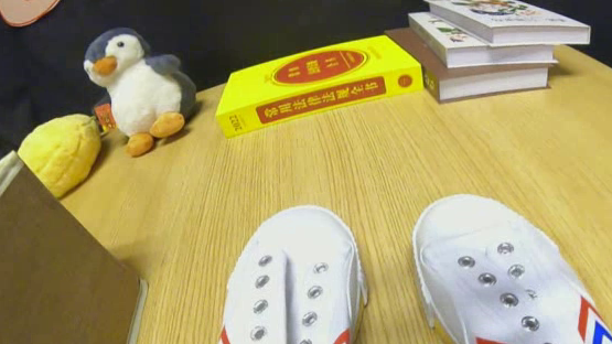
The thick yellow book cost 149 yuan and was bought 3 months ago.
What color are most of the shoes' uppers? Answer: The shoes' uppers are mostly white.
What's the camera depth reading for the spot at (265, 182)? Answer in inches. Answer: 14.3
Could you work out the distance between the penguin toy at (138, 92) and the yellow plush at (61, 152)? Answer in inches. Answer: 6.3
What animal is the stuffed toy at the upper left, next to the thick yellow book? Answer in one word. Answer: Penguin
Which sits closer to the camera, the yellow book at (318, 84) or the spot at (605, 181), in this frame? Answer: spot at (605, 181)
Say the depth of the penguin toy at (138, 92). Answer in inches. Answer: 19.0
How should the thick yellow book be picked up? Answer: Grip it firmly across its spine and covers so it stays shut and doesn't slip.
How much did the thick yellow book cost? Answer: The thick yellow book cost 149 yuan.
